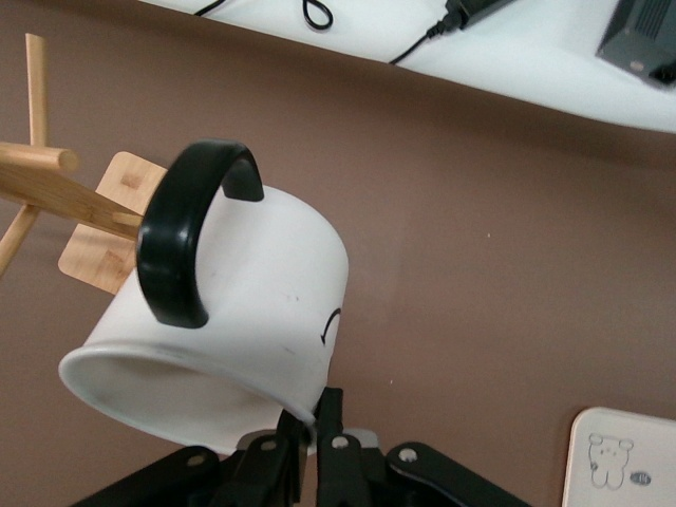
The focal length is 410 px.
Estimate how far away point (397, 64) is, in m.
0.558
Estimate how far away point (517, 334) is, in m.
0.519
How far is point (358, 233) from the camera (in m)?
0.515
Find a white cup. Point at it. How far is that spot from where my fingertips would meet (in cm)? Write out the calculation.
Where the fingertips would meet: pixel (315, 412), depth ≈ 16.4 cm
White cup: pixel (214, 338), depth ≈ 12.7 cm
Forward = object depth - fingertip depth = 12.7 - 16.4 = -3.7 cm
Right of the fingertips ≈ -2.9 cm
Down from the fingertips ≈ -3.7 cm
Straight-line distance = √(forward² + right² + down²) = √((-3.7)² + (-2.9)² + (-3.7)²) = 6.0 cm
